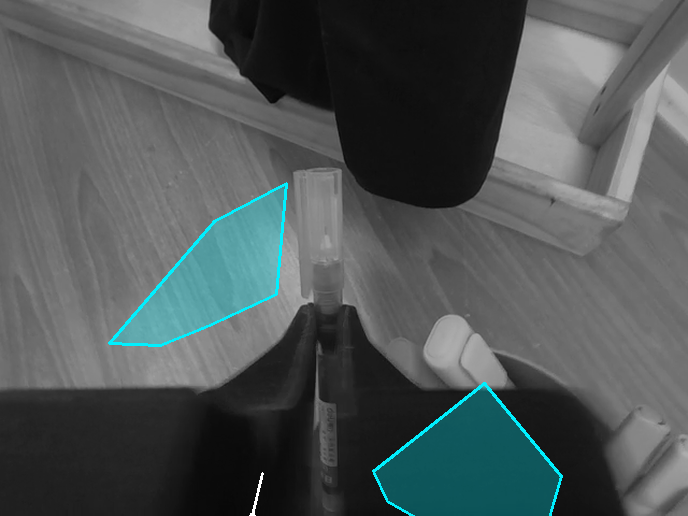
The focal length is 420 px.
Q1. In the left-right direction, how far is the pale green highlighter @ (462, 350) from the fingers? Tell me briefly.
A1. Roughly 5 cm right.

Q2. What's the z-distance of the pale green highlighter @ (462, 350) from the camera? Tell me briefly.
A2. Roughly 16 cm.

